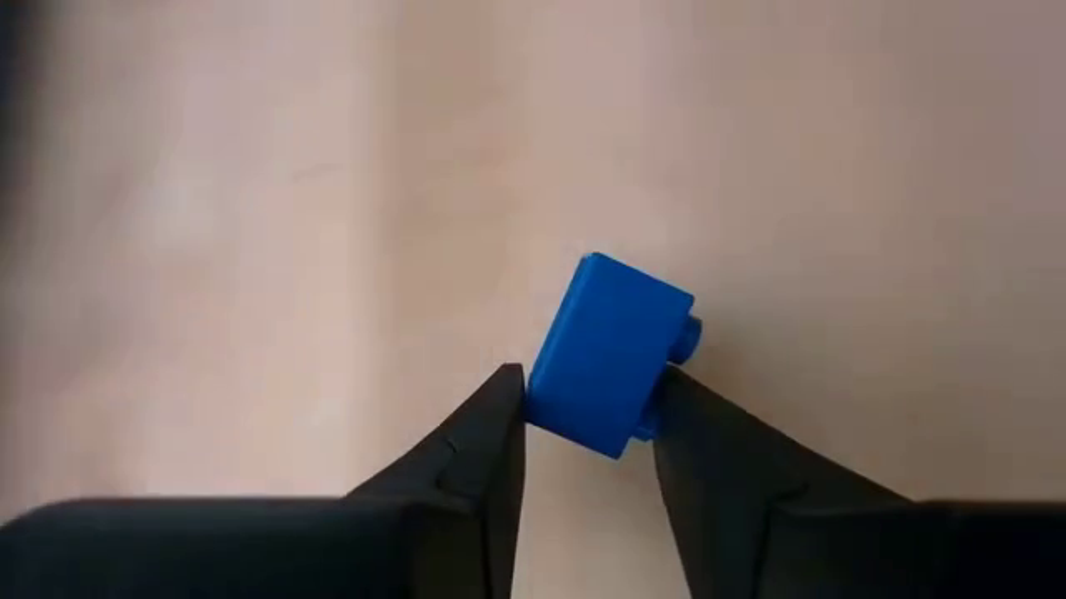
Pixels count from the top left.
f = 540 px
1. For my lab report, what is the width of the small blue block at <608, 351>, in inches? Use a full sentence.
The width of the small blue block at <608, 351> is 0.9 inches.
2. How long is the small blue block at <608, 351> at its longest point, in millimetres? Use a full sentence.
The real-world length of the small blue block at <608, 351> comes to approximately 33 millimetres.
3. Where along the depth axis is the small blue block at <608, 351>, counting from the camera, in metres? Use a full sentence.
Relative to the camera, the small blue block at <608, 351> sits at a depth of 0.096 metres.
